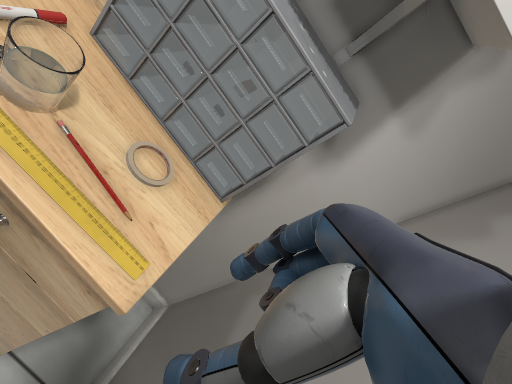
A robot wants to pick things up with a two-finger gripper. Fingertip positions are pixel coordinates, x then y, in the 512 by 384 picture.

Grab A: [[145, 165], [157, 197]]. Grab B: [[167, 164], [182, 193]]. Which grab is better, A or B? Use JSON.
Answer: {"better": "A", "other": "finger_hits_object"}

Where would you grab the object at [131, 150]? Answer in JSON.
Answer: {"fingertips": [[159, 172], [173, 187]]}

